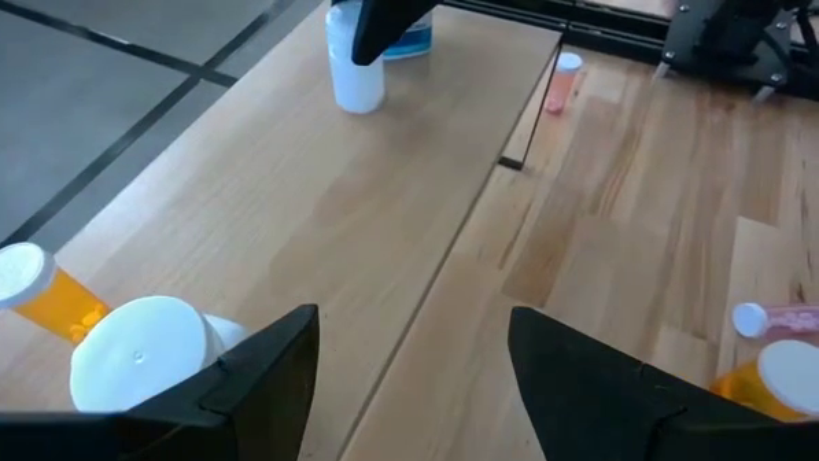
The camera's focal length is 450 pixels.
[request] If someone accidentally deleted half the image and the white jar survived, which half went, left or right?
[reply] right
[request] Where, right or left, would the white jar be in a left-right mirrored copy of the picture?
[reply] right
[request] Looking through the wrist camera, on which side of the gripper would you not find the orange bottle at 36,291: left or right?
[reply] right
